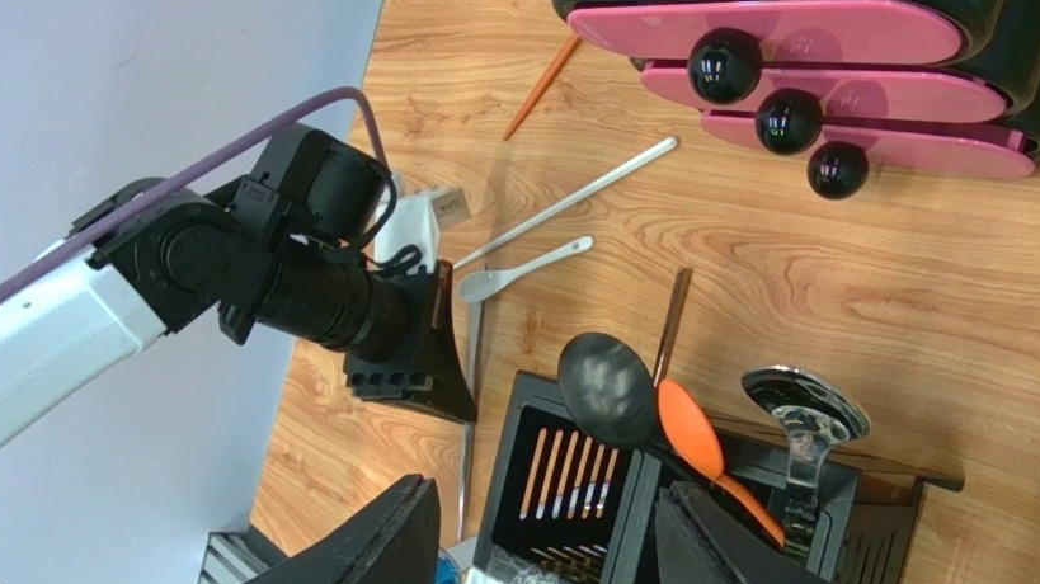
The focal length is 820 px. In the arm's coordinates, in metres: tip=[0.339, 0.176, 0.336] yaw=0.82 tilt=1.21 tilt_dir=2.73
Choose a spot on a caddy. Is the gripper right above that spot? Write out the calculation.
Caddy: pixel (564, 509)
Where the gripper would land: (998, 529)
Offset right in the image: about -0.203 m
Offset up in the image: about 0.014 m
Image right, in the arm's axes = (cos(yaw), sin(yaw)) = (cos(0.82), sin(0.82)) = (0.682, 0.731)
Image up, in the arm's axes = (-sin(yaw), cos(yaw)) = (-0.731, 0.682)
Move = offset right * image right + offset up * image up = -0.203 * (0.682, 0.731) + 0.014 * (-0.731, 0.682) = (-0.149, -0.139) m
Target = tip + move = (0.339, 0.176) + (-0.149, -0.139) = (0.190, 0.037) m
Distance to move = sqrt((-0.149)^2 + (-0.139)^2) = 0.204 m
Lined up (within 0.02 m)? 0.204 >= 0.02, so no
